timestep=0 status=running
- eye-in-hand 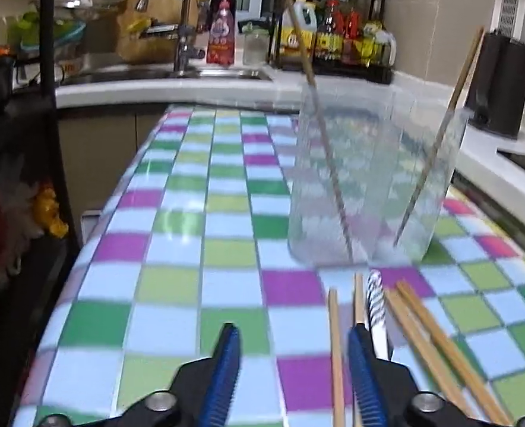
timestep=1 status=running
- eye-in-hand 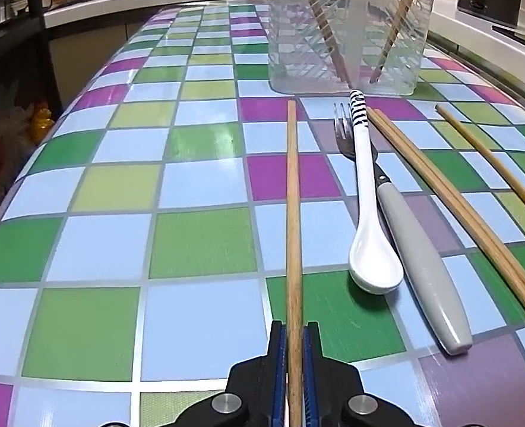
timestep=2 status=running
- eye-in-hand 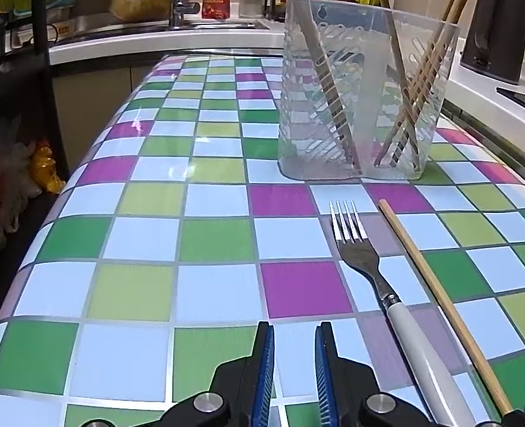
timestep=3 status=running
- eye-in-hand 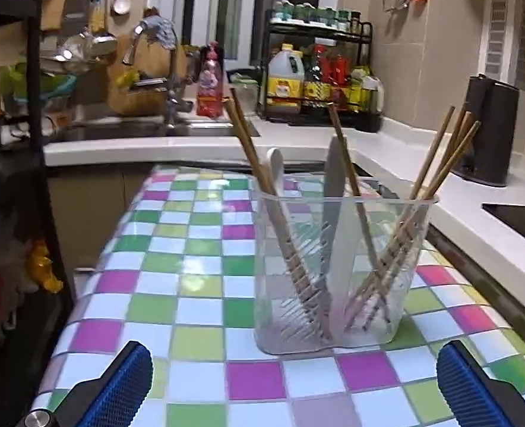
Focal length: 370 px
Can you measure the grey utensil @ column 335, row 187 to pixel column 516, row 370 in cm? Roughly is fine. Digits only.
26
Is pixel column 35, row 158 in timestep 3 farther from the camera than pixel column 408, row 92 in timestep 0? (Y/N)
N.
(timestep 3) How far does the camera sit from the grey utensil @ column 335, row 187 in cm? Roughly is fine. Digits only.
28
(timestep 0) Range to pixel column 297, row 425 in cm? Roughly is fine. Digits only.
18
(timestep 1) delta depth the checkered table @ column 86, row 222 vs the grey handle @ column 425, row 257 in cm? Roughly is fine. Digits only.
3
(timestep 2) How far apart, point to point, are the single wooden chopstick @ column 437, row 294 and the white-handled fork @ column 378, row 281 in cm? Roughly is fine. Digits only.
4
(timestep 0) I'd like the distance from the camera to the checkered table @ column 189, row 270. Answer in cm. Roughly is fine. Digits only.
30
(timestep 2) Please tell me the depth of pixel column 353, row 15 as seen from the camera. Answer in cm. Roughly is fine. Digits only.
24
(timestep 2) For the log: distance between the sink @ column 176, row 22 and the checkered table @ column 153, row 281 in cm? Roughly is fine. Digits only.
120
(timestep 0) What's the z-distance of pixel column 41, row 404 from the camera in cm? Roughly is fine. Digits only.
17
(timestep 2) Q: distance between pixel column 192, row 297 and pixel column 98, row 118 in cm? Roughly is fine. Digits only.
83
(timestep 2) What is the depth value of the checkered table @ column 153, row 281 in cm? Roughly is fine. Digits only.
21
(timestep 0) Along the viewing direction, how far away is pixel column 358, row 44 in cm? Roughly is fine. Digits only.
123
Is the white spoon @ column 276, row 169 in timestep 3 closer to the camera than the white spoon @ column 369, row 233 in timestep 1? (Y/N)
N.
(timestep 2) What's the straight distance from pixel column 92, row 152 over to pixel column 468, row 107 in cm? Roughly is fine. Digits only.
53
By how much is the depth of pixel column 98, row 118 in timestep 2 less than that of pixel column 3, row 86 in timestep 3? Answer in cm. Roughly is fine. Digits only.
14
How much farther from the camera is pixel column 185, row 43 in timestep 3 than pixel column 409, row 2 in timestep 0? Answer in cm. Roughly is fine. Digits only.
35
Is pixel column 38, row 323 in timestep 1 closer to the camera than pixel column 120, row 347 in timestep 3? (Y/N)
Y.
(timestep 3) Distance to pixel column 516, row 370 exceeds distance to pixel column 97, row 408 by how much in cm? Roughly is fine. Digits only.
20
